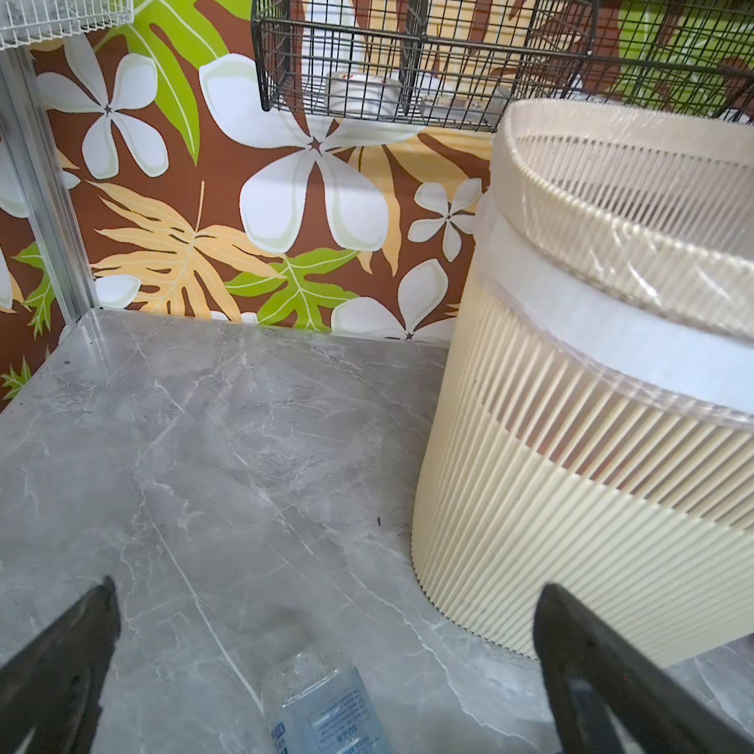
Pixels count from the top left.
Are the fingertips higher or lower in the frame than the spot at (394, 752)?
higher
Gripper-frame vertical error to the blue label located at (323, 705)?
down: 18.0 centimetres
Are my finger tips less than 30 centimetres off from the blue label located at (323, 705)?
yes
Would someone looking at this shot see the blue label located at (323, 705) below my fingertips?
yes
